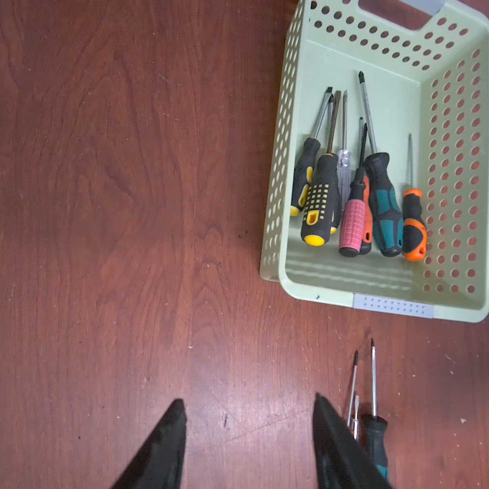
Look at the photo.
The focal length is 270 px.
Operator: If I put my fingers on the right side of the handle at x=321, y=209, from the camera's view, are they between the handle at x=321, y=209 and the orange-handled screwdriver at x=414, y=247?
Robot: Yes.
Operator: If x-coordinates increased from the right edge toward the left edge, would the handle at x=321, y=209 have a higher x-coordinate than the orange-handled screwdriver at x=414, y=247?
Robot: Yes.
